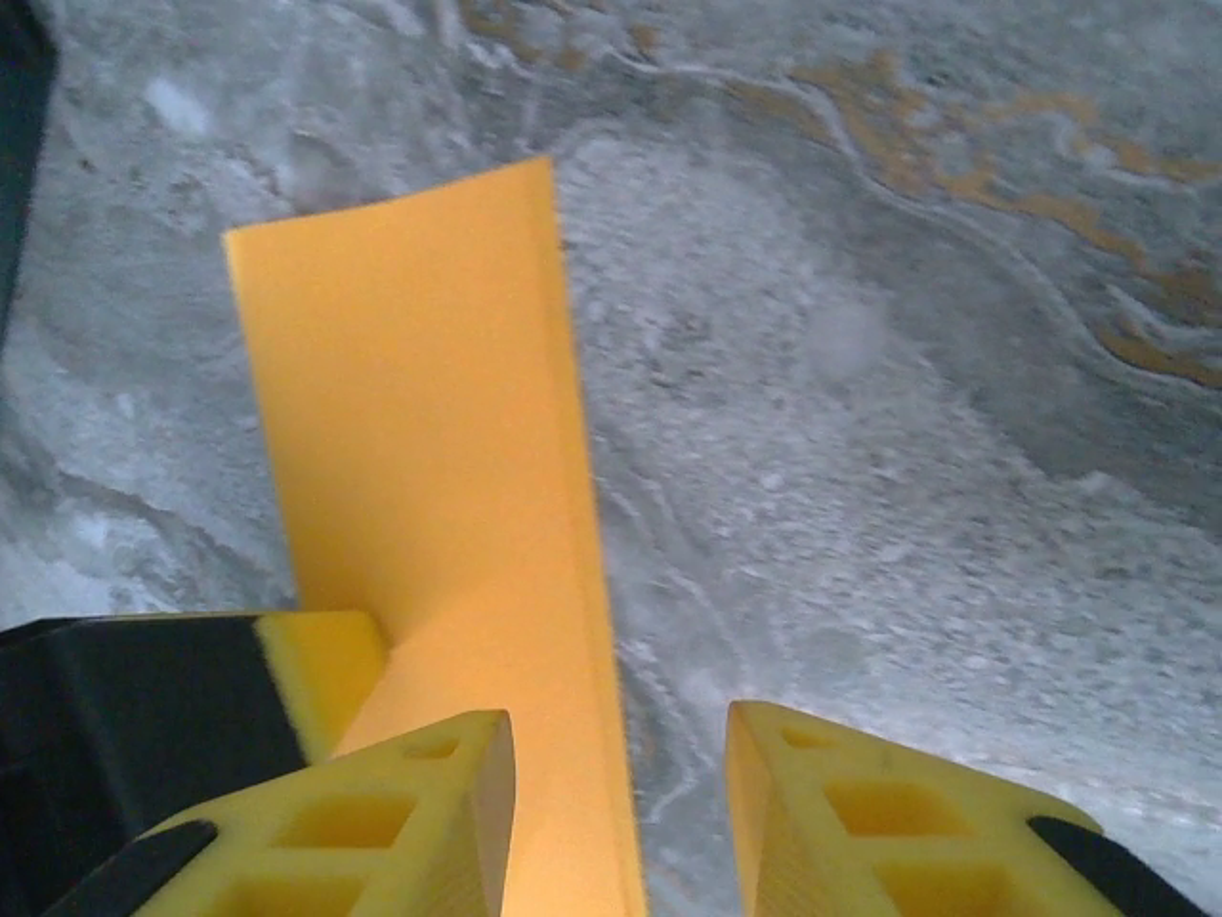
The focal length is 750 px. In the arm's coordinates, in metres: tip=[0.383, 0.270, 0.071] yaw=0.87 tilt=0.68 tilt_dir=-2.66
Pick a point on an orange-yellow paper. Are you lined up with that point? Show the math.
Orange-yellow paper: pixel (409, 339)
Going straight down, the gripper lands at: (786, 611)
Gap right in the image ≈ -0.090 m
Gap up in the image ≈ 0.047 m
Image right, in the arm's axes = (cos(yaw), sin(yaw)) = (cos(0.87), sin(0.87)) = (0.645, 0.764)
Image up, in the arm's axes = (-sin(yaw), cos(yaw)) = (-0.764, 0.645)
Move = gap right · image right + gap up · image up = -0.090 · (0.645, 0.764) + 0.047 · (-0.764, 0.645) = (-0.094, -0.038) m
New position = tip + move = (0.383, 0.270) + (-0.094, -0.038) = (0.289, 0.232) m
Length of the move = √((-0.094)² + (-0.038)²) = 0.101 m
Lined up (within 0.02 m)? 0.101 ≥ 0.02, so no
